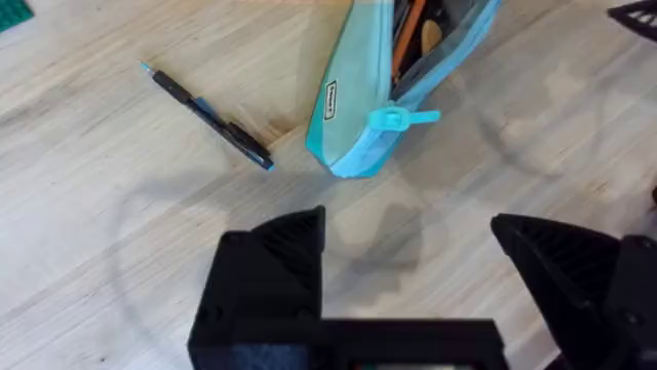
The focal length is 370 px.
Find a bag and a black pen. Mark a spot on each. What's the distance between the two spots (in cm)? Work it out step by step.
Bag: at (365, 106), depth ≈ 27.9 cm
Black pen: at (229, 130), depth ≈ 33.7 cm
Difference in the image plane ≈ 11.7 cm
Depth difference = 33.7 − 27.9 = 5.8 cm
Distance = √(difference in the image plane² + depth difference²) = √(11.7² + 5.8²) = 13.1 cm
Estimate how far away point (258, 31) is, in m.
0.357
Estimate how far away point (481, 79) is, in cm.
40.6
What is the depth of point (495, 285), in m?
0.395
